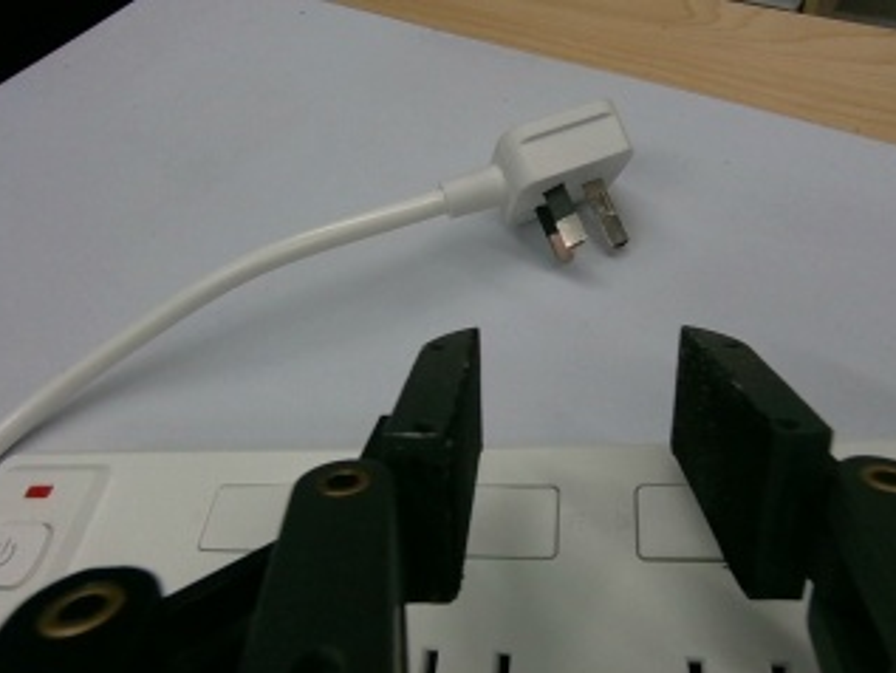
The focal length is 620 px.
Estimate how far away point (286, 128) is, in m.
0.252
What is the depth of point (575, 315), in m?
0.172
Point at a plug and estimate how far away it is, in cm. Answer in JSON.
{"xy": [563, 154], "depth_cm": 16.3}
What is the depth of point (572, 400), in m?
0.157
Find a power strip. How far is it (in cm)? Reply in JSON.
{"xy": [600, 595], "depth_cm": 10.6}
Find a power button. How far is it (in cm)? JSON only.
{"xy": [7, 549], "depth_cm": 12.9}
